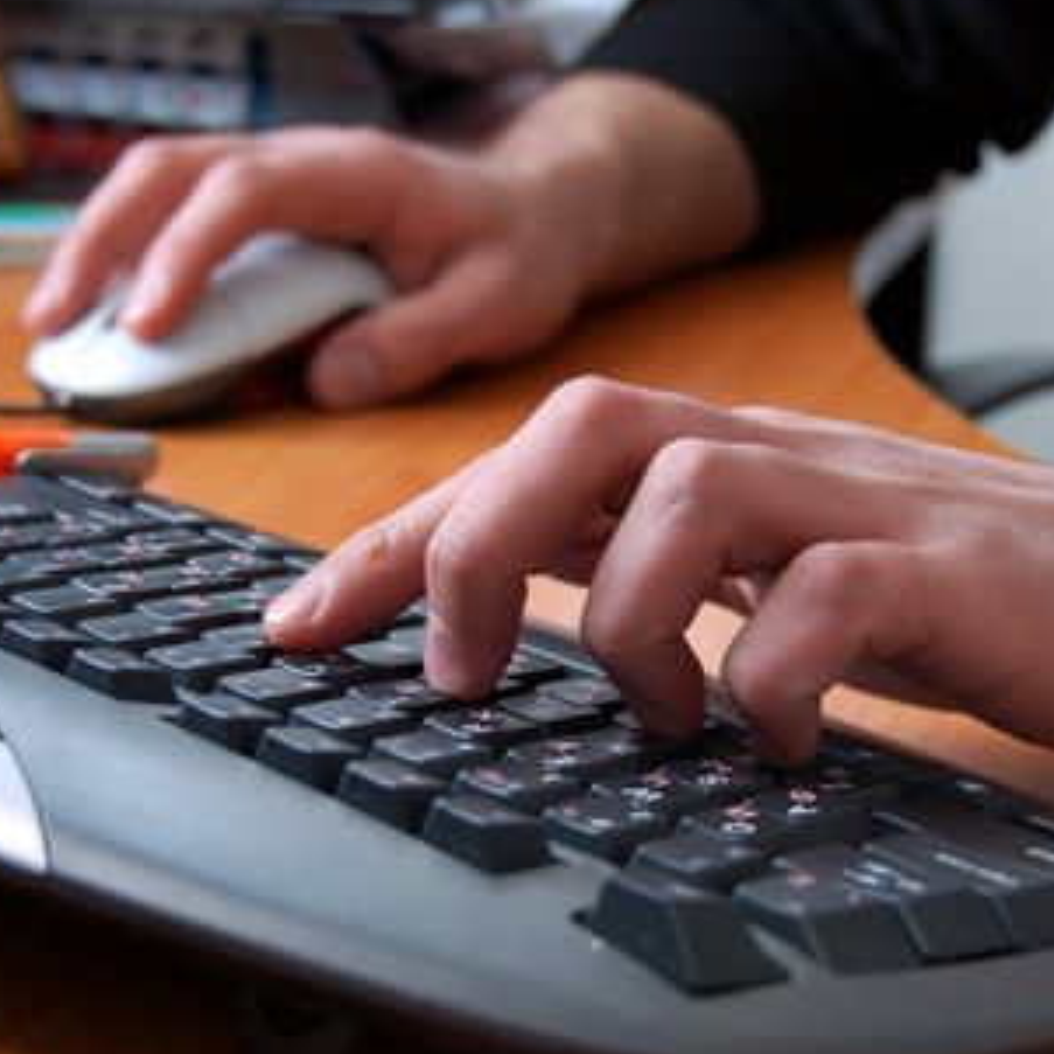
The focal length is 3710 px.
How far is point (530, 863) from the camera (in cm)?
60.6
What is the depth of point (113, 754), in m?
0.634
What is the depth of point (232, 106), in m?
1.353
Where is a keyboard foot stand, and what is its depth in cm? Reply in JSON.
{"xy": [292, 1052], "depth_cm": 59.9}
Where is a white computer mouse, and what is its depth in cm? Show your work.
Location: (208, 337)
Endpoints: (47, 397), (376, 264)
Apparent size = √((376 − 47)² + (397 − 264)²) = 355 px
True size ≈ 9.6 cm
Distance from the camera = focal length × true size ÷ apparent size = 3710 × 9.6 ÷ 355 = 100.3 cm
